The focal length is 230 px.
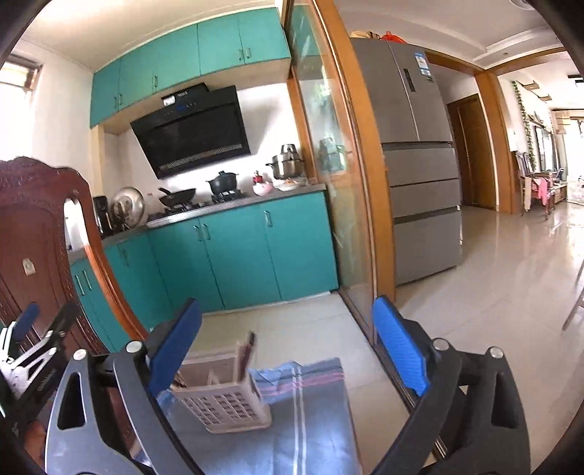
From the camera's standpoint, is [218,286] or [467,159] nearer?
[218,286]

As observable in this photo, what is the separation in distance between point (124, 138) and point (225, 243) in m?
1.58

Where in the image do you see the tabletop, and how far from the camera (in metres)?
[322, 420], 0.302 metres

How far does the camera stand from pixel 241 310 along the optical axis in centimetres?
158.4

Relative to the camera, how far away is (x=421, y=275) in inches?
57.21

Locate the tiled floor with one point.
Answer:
(485, 292)

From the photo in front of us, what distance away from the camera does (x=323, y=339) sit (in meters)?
1.16

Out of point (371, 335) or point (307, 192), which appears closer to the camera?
point (371, 335)

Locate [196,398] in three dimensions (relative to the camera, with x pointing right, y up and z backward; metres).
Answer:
(-0.152, -0.262, -0.277)

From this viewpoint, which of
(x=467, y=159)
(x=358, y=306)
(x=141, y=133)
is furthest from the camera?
(x=467, y=159)

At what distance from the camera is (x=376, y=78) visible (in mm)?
1124

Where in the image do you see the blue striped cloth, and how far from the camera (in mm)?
(303, 409), 336 mm

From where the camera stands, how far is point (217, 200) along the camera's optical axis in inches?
62.84

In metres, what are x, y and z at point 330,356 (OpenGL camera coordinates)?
(0.213, -0.599, -1.017)

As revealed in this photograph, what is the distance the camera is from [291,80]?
1609 mm

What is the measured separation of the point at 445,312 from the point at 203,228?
1635 mm

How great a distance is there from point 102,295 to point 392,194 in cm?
175.3

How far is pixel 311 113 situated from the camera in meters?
1.37

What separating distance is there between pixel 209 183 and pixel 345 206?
40.57 inches

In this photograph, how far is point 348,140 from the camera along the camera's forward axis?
2.882 ft

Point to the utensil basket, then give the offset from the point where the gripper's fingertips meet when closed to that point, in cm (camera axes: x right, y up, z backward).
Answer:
[223, 398], offset (-10.8, -22.4, -15.6)
